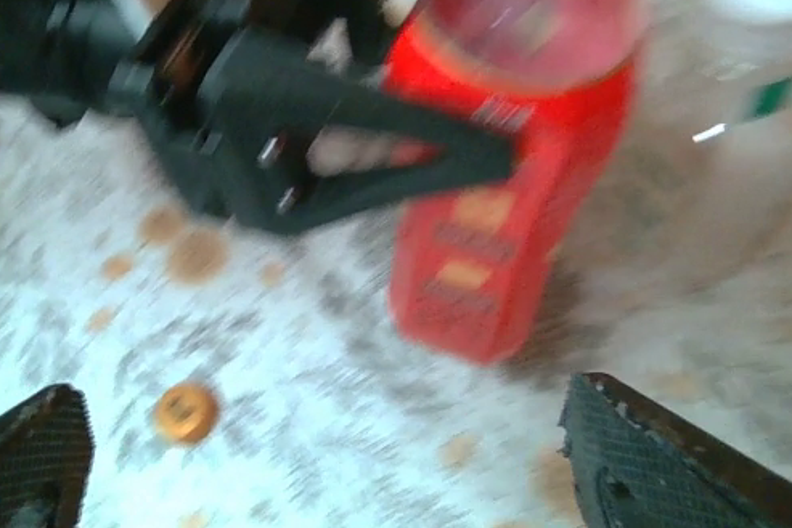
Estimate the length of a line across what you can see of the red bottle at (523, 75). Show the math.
True size ≈ 5.8 cm
Opposite edges: (405, 23), (624, 121)
Apparent size = √((624 − 405)² + (121 − 23)²) = 240 px
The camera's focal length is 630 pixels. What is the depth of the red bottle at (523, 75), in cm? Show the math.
Depth = focal length × true size ÷ apparent size = 630 × 5.8 ÷ 240 = 15.2 cm
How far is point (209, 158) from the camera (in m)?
0.173
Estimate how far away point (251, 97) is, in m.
0.153
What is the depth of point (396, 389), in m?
0.315
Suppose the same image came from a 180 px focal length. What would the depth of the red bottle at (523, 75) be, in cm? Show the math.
Depth = focal length × true size ÷ apparent size = 180 × 5.8 ÷ 240 = 4.3 cm
